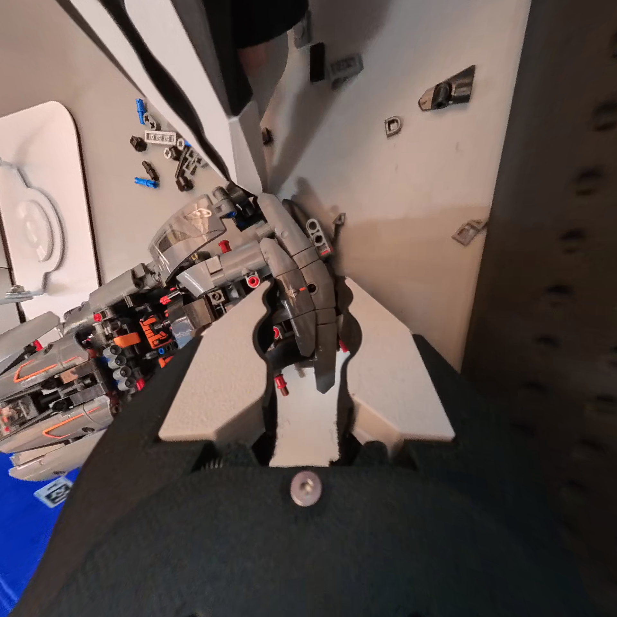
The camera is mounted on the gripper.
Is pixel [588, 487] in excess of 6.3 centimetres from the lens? Yes.
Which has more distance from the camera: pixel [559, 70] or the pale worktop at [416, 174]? The pale worktop at [416, 174].
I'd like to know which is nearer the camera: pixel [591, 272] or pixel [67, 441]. Pixel [591, 272].
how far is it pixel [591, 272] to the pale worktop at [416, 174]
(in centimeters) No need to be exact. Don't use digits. Nine centimetres.
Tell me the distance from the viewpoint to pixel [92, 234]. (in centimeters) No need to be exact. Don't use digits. Twenty-five centimetres.
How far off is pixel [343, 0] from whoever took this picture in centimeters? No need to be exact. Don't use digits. Thirteen centimetres.
